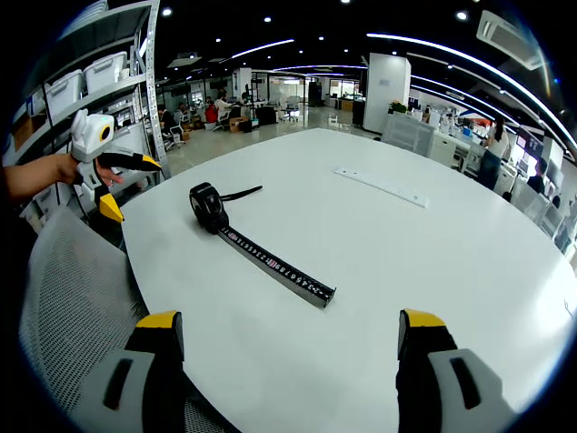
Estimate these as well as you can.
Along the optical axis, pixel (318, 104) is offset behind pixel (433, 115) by 2.15 metres.
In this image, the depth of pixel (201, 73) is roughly 4.38 metres.
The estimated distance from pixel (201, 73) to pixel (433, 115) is 7.03 metres.
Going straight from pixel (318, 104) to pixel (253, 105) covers 2.54 metres.
